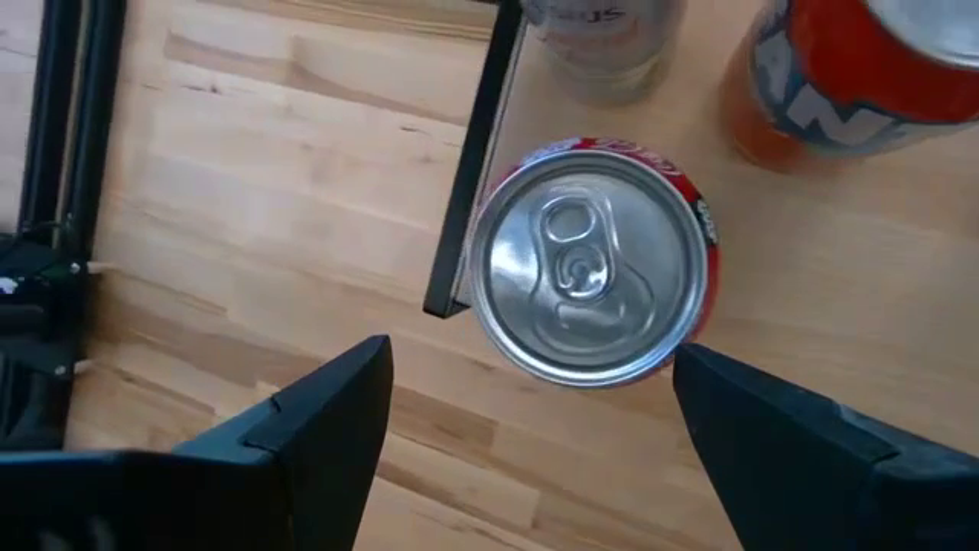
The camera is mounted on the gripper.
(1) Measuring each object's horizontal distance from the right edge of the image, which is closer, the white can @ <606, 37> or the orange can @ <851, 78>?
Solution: The orange can
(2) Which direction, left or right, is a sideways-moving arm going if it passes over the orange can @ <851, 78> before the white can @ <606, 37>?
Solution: Left
